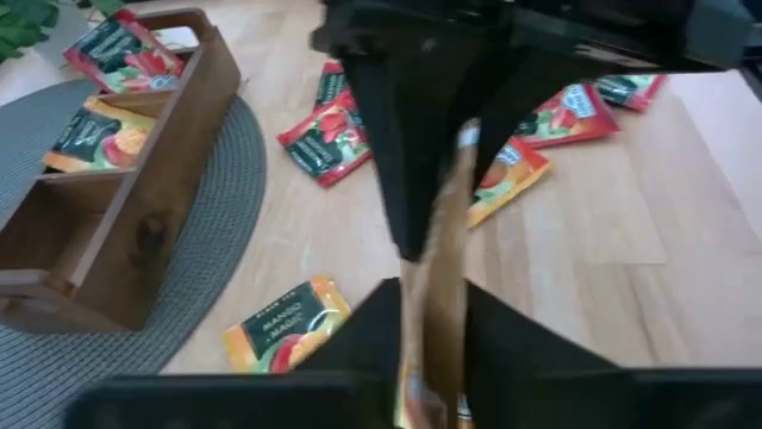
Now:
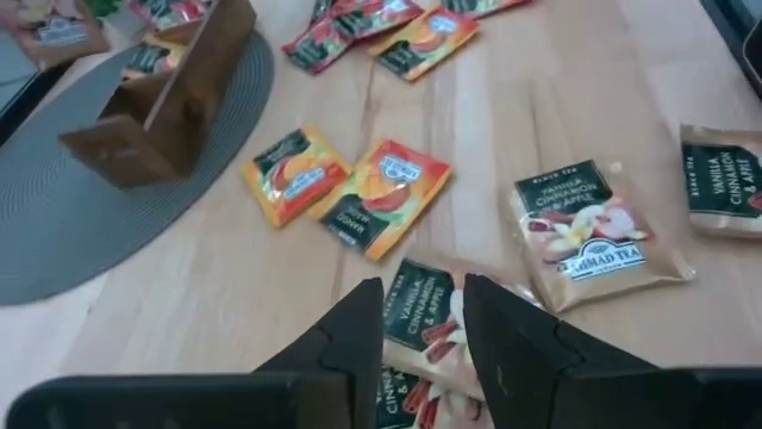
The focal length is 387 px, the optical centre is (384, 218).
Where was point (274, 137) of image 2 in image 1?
[272, 289]
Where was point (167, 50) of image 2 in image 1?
[117, 123]
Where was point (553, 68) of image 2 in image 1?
[657, 250]
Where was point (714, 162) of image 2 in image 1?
out of view
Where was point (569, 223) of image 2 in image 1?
out of view
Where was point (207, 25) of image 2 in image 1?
[179, 100]
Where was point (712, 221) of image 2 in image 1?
out of view
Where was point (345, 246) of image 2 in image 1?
out of view
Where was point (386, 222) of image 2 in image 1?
out of view
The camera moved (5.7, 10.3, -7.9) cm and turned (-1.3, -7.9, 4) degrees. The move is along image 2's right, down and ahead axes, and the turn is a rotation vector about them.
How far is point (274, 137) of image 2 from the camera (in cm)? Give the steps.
Match in image 1: (272, 289)
Lens distortion: small
Corrected for the turn = (272, 289) rotated by (1.3, 7.9, -4) degrees = (333, 284)
Disparity in y = 284 - 137 = 147 px
Pixels from centre = 284 - 218 = 66 px
Depth = (focal length · move down - pixels from centre · move ahead) / disparity = (387 · 10.3 - 66 · (-7.9)) / 147 = (3986.1 - (-521.4)) / 147 = 4507.5 / 147 = 30.7 cm
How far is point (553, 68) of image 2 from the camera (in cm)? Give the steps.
Match in image 1: (657, 250)
Lens distortion: small
Corrected for the turn = (657, 250) rotated by (1.3, 7.9, -4) degrees = (747, 221)
Disparity in x = 747 - 553 = 194 px
Pixels from centre = 747 - 384 = 363 px
Depth = (focal length · move right - pixels from centre · move ahead) / disparity = (387 · 5.7 - 363 · (-7.9)) / 194 = (2205.9 - (-2867.7)) / 194 = 5073.6 / 194 = 26.2 cm
